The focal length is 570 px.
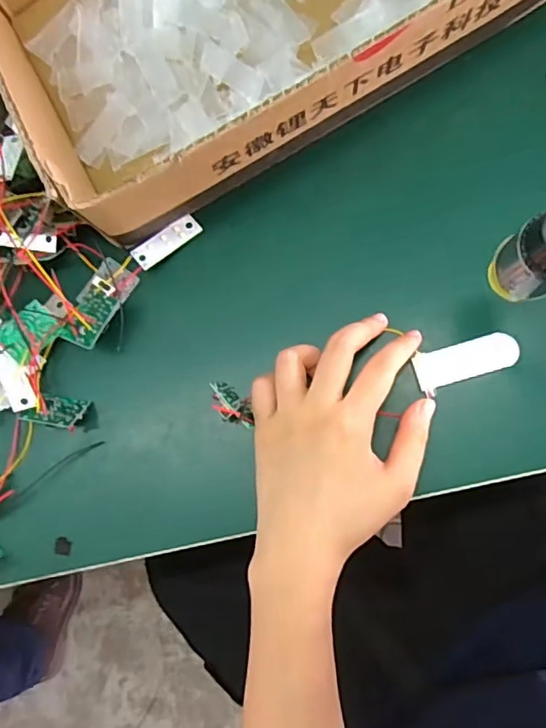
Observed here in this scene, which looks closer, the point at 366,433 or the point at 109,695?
the point at 366,433

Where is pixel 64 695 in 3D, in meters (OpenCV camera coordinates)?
(-0.401, 0.640, 1.096)

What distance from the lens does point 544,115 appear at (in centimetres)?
34.0

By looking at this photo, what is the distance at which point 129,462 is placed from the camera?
350 millimetres

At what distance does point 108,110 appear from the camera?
1.204 ft

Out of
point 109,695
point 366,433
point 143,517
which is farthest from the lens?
point 109,695

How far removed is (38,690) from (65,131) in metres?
1.11

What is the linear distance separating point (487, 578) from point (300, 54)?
1.323 ft

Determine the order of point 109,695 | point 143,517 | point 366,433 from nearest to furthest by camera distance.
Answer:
point 366,433
point 143,517
point 109,695

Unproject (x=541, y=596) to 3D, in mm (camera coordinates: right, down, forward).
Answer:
(199, 173, 423)

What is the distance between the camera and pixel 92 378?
0.36 m

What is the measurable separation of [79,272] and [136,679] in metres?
0.95

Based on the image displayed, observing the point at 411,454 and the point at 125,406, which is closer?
the point at 411,454

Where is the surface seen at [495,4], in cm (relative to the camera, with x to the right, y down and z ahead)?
(12.3, -20.0, 31.5)

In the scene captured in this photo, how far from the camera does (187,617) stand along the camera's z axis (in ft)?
2.04

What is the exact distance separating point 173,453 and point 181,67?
24.3 centimetres

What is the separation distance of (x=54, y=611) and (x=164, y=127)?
0.95 metres

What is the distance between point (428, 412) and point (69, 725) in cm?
111.1

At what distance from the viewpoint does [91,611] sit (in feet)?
3.62

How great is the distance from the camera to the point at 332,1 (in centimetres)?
37.3

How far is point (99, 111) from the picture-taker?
0.37 meters

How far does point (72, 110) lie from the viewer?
0.38 m
